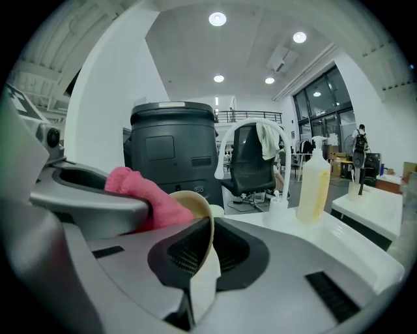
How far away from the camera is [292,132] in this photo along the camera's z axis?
4.982m

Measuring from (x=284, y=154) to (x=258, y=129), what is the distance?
248.6cm

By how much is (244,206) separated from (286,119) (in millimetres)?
6953

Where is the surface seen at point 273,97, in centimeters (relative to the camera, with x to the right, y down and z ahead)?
(424.3, -469.8, 504.3)

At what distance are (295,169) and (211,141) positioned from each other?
3.492 m

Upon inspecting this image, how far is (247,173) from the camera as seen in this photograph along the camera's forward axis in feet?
2.818

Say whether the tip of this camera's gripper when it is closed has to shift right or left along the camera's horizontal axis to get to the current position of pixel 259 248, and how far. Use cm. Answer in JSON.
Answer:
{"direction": "right", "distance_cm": 3.7}

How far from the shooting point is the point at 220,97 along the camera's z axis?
534.1 centimetres

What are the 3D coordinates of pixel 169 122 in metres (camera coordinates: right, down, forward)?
(-0.225, -0.251, 0.488)

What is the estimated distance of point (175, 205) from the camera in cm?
9.4

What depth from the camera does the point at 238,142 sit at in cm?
74.7

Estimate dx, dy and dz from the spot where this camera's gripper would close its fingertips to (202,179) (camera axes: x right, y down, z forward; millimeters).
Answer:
(-39, 15, 462)

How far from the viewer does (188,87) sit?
4612mm

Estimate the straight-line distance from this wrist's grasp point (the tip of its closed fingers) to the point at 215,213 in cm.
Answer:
18.2

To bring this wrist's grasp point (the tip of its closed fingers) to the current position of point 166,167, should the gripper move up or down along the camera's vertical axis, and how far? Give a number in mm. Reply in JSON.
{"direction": "up", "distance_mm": 54}

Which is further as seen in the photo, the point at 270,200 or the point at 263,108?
the point at 263,108

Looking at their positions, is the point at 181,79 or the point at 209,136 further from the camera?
the point at 181,79

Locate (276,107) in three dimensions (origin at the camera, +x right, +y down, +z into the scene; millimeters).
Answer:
(4482, -4063, 5301)

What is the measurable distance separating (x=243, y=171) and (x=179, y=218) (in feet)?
2.732

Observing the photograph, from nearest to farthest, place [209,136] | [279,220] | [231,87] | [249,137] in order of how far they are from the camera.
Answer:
1. [279,220]
2. [209,136]
3. [249,137]
4. [231,87]

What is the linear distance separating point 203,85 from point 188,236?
21.514 feet

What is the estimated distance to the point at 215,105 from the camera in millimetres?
5597

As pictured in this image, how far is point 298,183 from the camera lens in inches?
84.40

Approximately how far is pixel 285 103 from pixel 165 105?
7.856 m

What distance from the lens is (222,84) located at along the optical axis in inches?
182.49

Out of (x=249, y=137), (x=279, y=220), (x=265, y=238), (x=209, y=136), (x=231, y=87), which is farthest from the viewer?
(x=231, y=87)

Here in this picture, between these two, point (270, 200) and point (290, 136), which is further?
point (290, 136)
